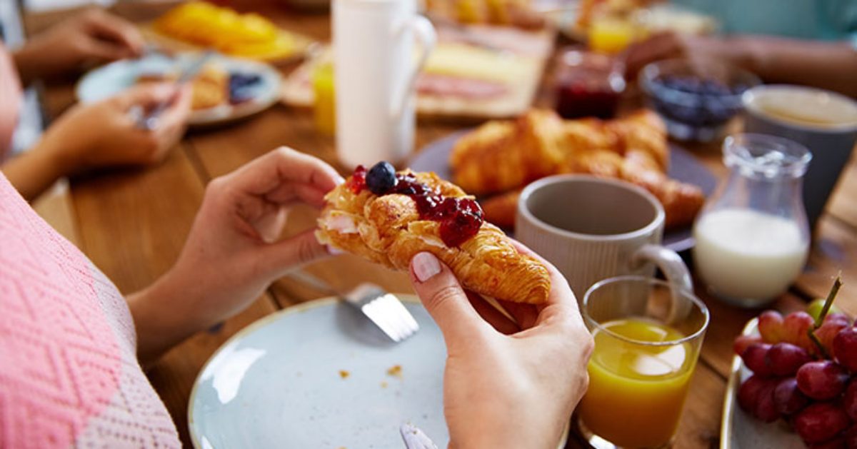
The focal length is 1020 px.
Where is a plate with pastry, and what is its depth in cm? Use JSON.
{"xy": [573, 153], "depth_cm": 88.3}
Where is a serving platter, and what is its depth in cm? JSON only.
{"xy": [676, 170], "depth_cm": 91.0}
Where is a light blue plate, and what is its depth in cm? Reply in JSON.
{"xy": [166, 65], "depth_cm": 116.3}
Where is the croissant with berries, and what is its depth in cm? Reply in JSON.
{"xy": [428, 227], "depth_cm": 59.7}
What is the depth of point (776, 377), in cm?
62.4
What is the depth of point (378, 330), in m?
0.689
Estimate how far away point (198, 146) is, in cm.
99.9
